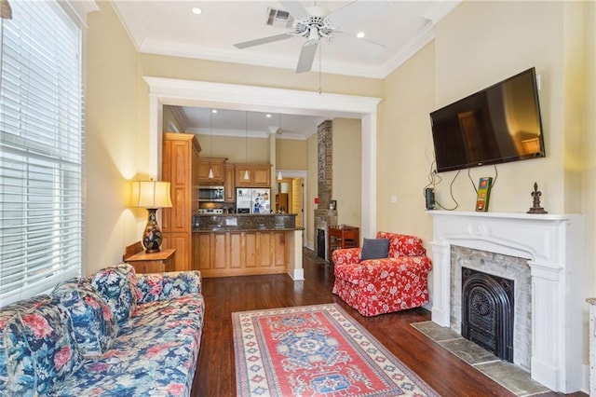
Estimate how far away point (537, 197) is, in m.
2.197
